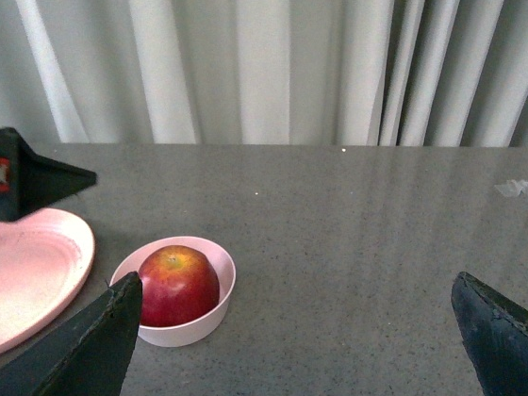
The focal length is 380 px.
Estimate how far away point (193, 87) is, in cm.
69.0
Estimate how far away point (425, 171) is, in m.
0.639
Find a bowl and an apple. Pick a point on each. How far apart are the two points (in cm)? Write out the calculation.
Bowl: at (183, 335), depth ≈ 32.4 cm
Apple: at (181, 284), depth ≈ 32.3 cm
Gap in the image plane ≈ 4.5 cm
Depth gap = 32.4 - 32.3 = 0.1 cm
Distance = √(gap in the image plane² + depth gap²) = √(4.5² + 0.1²) = 4.5 cm
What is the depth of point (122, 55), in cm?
67.1
